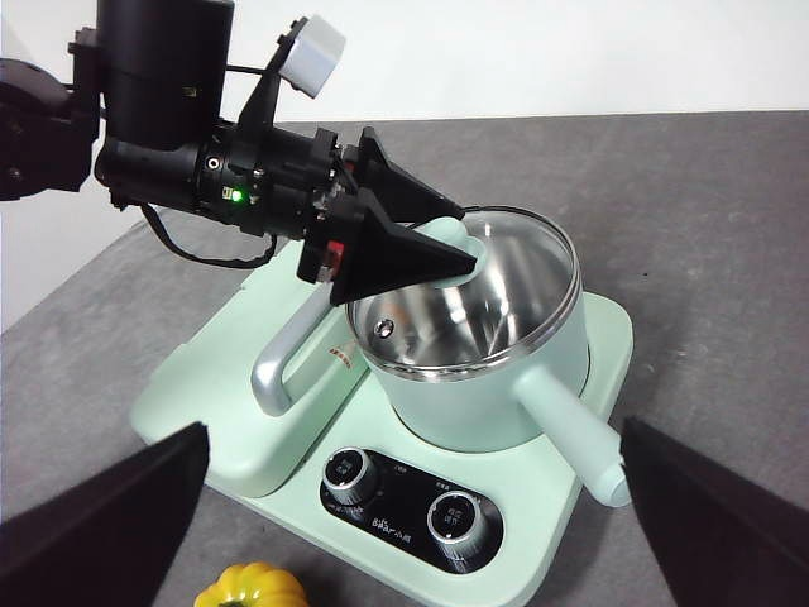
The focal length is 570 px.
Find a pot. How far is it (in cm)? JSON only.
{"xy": [462, 380], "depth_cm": 32.9}
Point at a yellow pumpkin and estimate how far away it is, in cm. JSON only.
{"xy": [257, 584], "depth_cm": 36.5}
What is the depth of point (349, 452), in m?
0.387
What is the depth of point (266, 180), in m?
0.296
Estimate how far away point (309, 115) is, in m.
1.033
